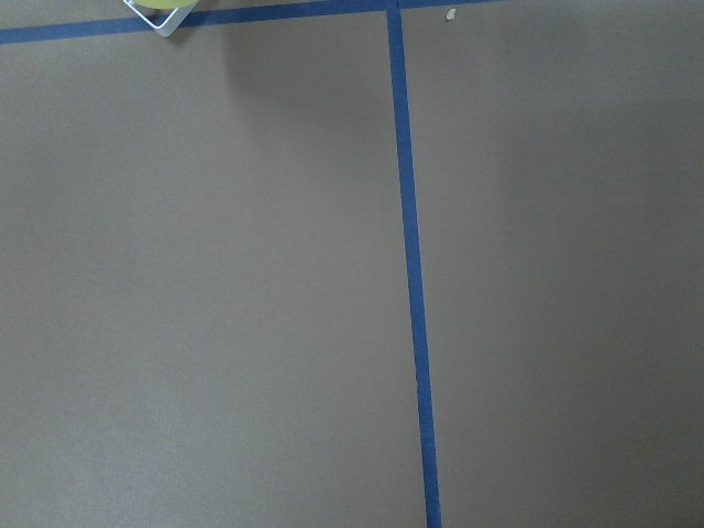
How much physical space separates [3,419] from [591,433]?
41.8 centimetres

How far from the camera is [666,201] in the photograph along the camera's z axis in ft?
1.173

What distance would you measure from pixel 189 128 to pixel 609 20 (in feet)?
0.983

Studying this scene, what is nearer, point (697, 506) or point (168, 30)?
point (168, 30)

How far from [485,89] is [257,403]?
0.271m

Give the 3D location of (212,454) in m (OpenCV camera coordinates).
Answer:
(-0.099, 0.134, 0.364)

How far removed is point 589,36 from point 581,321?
198 millimetres

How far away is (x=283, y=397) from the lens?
1.189 feet

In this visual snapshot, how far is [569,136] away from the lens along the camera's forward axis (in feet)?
1.166

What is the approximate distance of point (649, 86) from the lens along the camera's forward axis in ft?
1.161

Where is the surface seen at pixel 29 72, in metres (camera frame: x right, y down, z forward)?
(-0.223, -0.135, 0.351)

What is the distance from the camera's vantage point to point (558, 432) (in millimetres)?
365

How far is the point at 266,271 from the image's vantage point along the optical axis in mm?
359

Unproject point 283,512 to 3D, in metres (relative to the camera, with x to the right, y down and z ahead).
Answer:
(-0.050, 0.175, 0.366)

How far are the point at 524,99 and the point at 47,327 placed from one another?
14.52 inches

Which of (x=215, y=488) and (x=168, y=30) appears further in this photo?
(x=215, y=488)

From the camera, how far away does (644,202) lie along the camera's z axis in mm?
358

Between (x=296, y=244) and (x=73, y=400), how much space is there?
0.193 metres

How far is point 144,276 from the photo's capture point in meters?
0.358

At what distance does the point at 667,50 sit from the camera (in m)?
0.353
